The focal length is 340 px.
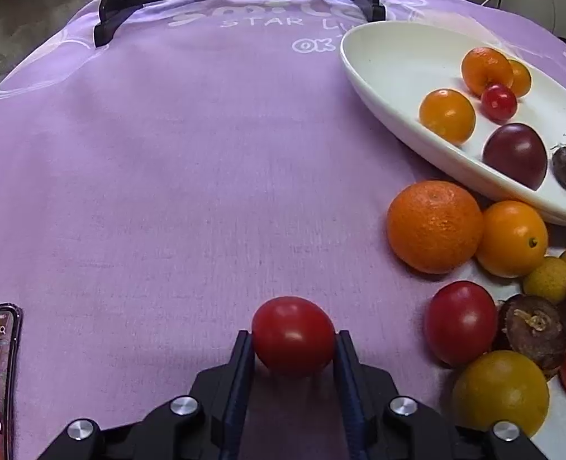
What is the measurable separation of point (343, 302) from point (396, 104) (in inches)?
6.15

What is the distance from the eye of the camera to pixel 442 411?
0.361 feet

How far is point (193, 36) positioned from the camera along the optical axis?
0.992 feet

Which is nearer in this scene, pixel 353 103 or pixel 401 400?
pixel 401 400

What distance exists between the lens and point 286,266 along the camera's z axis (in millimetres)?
149

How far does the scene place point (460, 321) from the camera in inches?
4.27

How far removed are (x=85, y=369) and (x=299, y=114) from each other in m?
0.19

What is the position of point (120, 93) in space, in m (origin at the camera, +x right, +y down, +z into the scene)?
(-0.129, -0.112, 0.239)

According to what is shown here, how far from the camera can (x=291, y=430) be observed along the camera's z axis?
0.354ft

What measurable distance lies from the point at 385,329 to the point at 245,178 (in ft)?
0.34

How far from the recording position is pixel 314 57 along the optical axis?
275 millimetres

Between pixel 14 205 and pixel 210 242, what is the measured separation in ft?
0.46

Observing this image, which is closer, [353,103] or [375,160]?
[375,160]

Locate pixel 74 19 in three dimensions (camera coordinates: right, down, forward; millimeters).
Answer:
(-350, -363, 420)

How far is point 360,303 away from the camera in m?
0.14

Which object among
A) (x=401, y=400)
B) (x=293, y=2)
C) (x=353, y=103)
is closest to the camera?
(x=401, y=400)

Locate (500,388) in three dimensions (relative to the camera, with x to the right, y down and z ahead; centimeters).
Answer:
(7.0, 5.0, 8.6)

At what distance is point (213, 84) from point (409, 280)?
198 mm

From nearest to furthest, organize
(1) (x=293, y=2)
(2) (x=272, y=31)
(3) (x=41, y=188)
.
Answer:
(3) (x=41, y=188) < (2) (x=272, y=31) < (1) (x=293, y=2)

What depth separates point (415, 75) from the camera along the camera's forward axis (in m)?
0.26

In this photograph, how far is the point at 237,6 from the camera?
368 millimetres

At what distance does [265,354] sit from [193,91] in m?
0.20
